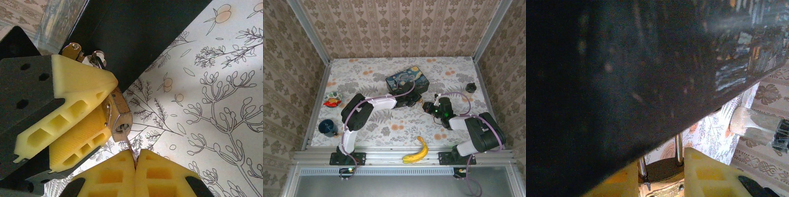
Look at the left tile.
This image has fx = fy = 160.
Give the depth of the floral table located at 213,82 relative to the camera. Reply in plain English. Seen from the camera, the floral table located at 213,82 lies at a depth of 118 millimetres.
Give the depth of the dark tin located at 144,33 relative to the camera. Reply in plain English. Seen from the camera, the dark tin located at 144,33 lies at a depth of 136 millimetres.
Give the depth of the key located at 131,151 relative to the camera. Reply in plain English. Seen from the camera, the key located at 131,151 lies at a depth of 90 millimetres.
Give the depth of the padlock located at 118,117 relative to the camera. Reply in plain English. Seen from the camera, the padlock located at 118,117 lies at a depth of 93 millimetres.
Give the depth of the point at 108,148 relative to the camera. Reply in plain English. Seen from the camera, the point at 108,148 lies at a depth of 197 millimetres.
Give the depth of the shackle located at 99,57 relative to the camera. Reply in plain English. Seen from the camera, the shackle located at 99,57 lies at a depth of 131 millimetres.
